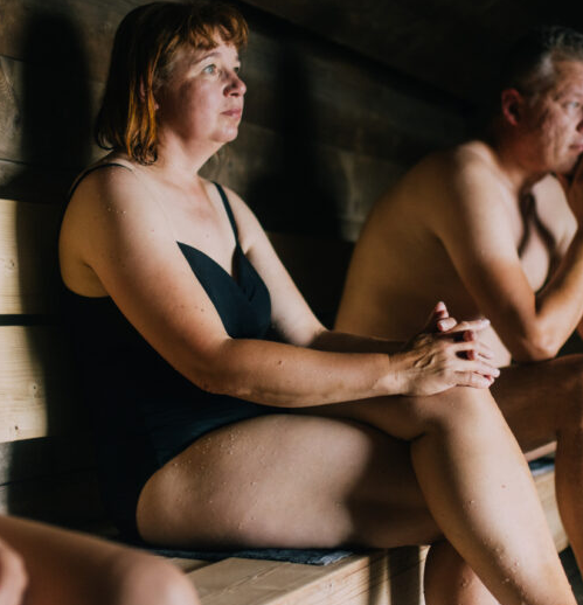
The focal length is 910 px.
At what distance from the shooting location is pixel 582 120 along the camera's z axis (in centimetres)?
183

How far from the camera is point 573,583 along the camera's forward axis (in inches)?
86.5

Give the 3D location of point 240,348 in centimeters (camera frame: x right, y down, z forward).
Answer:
(-6, 6, 108)

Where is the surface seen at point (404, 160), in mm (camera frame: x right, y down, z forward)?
(305, -382, 2450)

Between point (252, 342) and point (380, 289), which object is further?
point (380, 289)

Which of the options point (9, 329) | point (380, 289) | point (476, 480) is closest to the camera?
point (476, 480)

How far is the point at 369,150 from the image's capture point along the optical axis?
7.57 feet

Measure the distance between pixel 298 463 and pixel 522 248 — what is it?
0.90m

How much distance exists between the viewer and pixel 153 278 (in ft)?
3.55

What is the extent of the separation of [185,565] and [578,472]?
60cm

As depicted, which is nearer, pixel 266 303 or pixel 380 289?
pixel 266 303

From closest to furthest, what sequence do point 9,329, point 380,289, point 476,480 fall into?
point 476,480 < point 9,329 < point 380,289

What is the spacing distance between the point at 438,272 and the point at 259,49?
64cm

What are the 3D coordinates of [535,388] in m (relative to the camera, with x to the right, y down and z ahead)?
(0.38, 0.13, 1.42)

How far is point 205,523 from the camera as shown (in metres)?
1.13

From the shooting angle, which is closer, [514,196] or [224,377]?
[224,377]

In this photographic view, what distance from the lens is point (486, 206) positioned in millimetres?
1589

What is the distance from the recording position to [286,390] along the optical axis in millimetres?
1108

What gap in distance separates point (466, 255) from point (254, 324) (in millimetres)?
441

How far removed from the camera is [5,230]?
4.24 ft

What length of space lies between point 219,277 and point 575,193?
79cm

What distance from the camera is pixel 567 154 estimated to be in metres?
1.82

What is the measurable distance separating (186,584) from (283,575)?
466 millimetres
